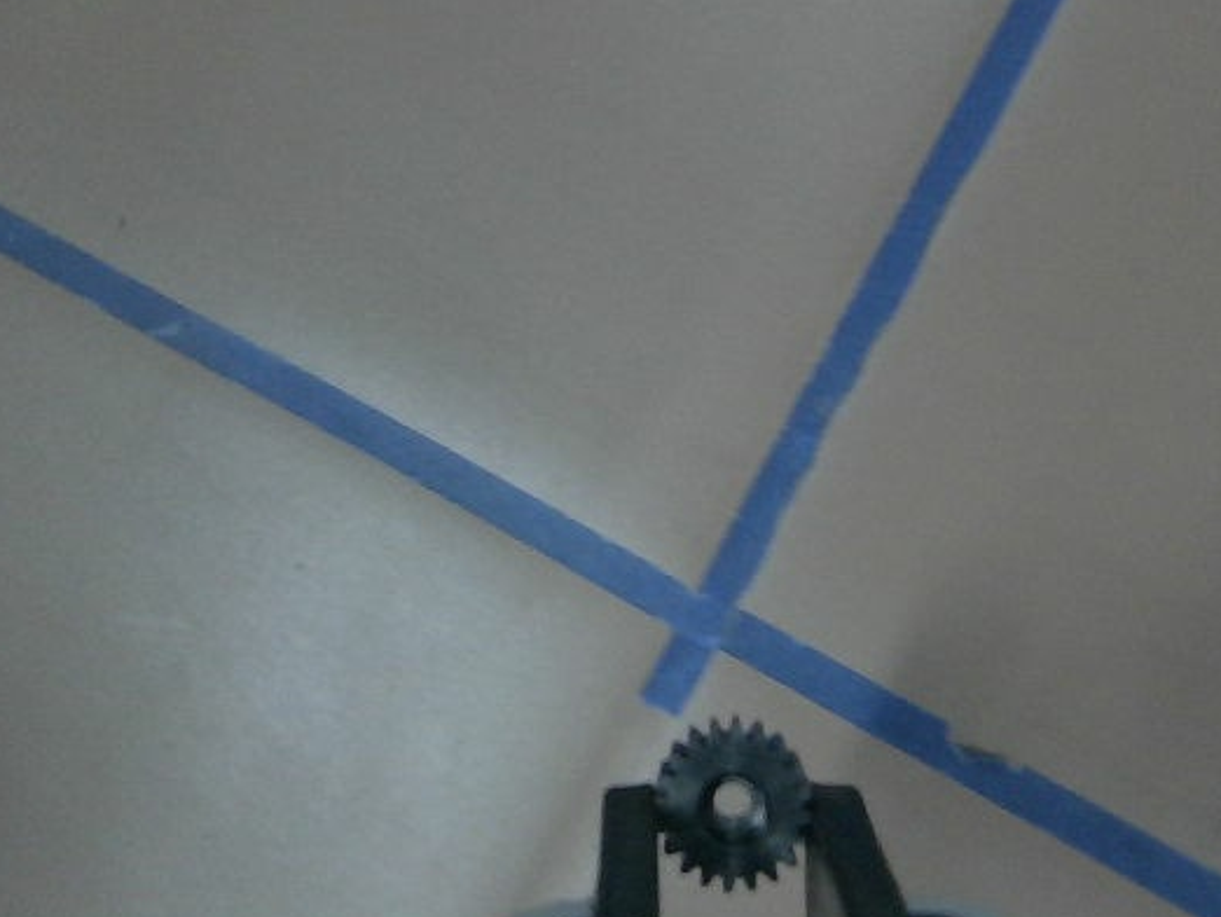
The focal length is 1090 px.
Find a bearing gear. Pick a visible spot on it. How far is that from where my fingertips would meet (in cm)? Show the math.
Where the fingertips would meet: pixel (730, 855), depth ≈ 16.0 cm
Bearing gear: pixel (730, 784), depth ≈ 15.1 cm
Forward = object depth - fingertip depth = 15.1 - 16.0 = -0.9 cm
Right of the fingertips ≈ -0.1 cm
Down from the fingertips ≈ -1.3 cm
Distance = sqrt(forward^2 + right^2 + down^2) = sqrt((-0.9)^2 + (-0.1)^2 + (-1.3)^2) = 1.6 cm
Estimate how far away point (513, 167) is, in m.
0.25
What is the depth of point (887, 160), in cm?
23.9
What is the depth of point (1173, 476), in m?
0.23
